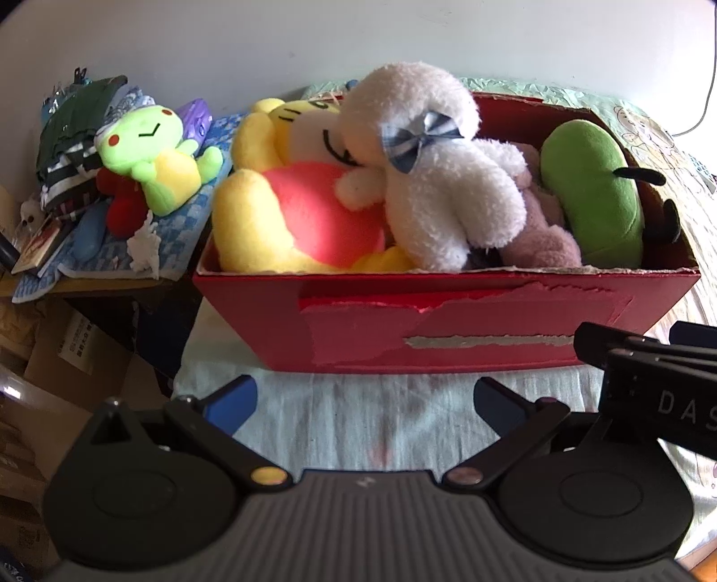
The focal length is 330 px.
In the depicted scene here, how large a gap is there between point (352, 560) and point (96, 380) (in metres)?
1.404

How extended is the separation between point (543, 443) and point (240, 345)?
25.8 centimetres

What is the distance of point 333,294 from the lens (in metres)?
0.154

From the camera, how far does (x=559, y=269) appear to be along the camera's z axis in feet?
0.441

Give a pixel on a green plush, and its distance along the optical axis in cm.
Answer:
[592, 184], 17.4 cm

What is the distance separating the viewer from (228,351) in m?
0.272

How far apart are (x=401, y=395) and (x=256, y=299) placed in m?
0.131

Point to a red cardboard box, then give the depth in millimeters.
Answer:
(439, 331), 183 millimeters

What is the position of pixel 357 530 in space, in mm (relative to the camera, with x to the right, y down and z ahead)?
(-2, 38, 45)

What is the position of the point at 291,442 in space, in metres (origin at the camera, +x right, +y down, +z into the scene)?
(-0.058, 0.108, 0.228)

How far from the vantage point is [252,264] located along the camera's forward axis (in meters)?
0.150

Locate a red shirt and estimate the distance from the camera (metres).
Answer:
(287, 215), 0.165 metres

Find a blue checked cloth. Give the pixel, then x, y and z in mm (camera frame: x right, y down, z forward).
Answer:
(179,224), at (-258, -101, 393)

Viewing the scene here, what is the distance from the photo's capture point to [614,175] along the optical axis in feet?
0.539

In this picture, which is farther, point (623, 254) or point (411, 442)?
point (411, 442)

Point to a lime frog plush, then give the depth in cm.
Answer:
(153, 152), 34.6 cm

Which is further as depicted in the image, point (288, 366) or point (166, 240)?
point (166, 240)

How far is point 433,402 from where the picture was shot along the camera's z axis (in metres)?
0.233

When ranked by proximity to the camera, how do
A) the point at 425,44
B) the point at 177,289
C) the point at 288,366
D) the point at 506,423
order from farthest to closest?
the point at 425,44 > the point at 177,289 > the point at 288,366 > the point at 506,423

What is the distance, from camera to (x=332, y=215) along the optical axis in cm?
17.3

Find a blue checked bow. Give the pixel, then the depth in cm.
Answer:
(404, 148), 15.1 cm

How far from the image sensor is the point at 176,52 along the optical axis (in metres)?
0.481

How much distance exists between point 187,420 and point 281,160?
163 mm
